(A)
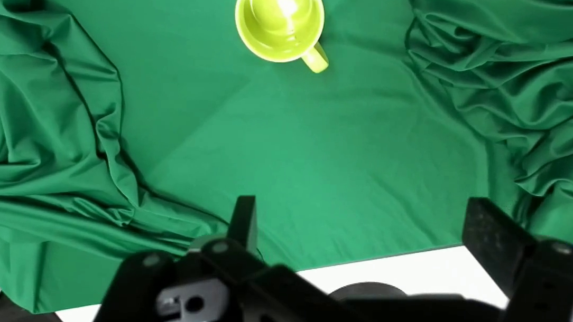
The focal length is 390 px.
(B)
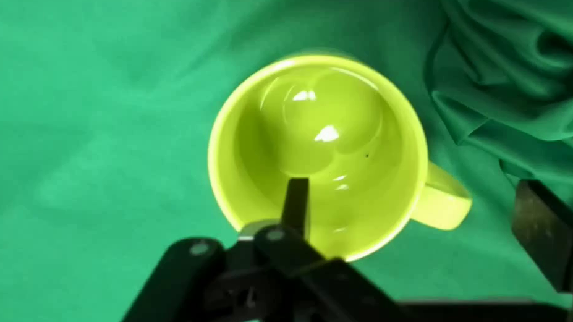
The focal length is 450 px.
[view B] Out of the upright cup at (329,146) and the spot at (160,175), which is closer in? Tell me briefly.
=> The closer one is the upright cup at (329,146).
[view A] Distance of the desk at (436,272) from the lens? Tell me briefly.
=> 708 mm from the camera.
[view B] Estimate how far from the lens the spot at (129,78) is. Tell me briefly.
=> The depth is 269 mm.
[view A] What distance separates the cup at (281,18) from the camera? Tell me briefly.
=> 464 mm or so.
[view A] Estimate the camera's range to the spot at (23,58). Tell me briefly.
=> Estimated at 451 mm.
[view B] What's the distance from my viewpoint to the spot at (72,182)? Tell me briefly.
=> Depth: 291 mm.
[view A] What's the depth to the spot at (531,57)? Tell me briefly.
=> Roughly 442 mm from the viewpoint.
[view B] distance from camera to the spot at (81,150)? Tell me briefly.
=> Roughly 284 mm.
